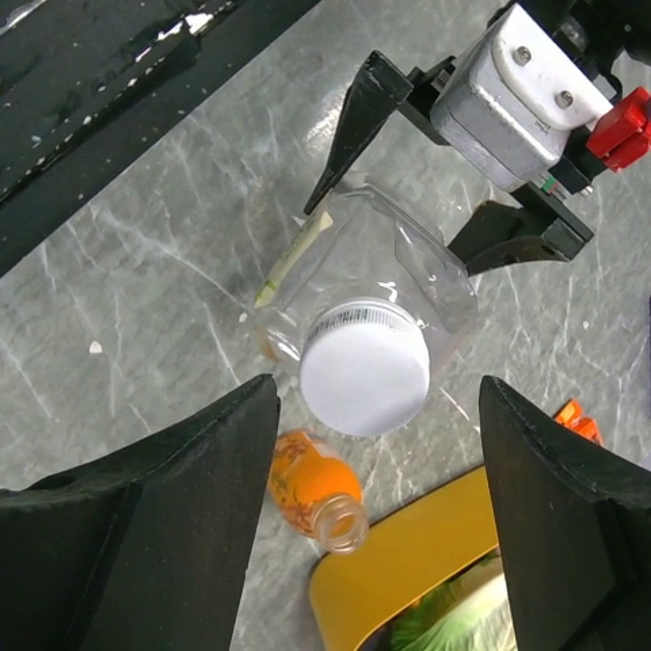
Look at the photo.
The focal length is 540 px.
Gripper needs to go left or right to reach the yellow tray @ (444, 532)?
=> Right.
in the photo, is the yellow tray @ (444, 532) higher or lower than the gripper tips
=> The yellow tray @ (444, 532) is lower in the photo.
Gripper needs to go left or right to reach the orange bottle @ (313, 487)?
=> Left.
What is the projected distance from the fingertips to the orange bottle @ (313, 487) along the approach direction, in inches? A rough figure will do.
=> 3 in.
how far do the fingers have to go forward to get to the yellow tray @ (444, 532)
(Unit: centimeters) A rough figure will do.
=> 9 cm in the pointing direction.
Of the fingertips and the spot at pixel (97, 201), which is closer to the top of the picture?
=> The spot at pixel (97, 201) is nearer the top of the picture than the fingertips.
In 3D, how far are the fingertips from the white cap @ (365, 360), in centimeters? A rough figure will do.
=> That's about 1 cm.
